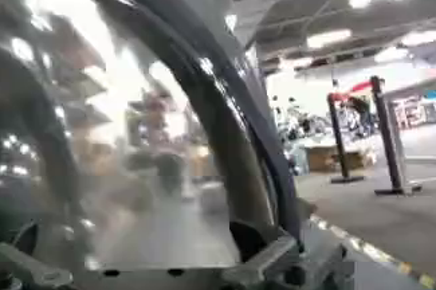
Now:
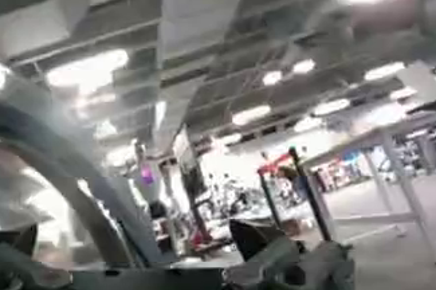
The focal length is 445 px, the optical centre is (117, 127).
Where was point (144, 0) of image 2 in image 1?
out of view
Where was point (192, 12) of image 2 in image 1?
out of view
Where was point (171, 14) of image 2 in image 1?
out of view
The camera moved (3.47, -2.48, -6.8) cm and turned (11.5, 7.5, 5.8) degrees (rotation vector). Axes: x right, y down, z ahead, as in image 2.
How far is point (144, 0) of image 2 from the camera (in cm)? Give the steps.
Same point in image 1: out of view, so can't triangulate
Estimated depth ≈ 636.3 cm
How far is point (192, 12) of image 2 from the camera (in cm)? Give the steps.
Same point in image 1: out of view, so can't triangulate
Estimated depth ≈ 607.3 cm
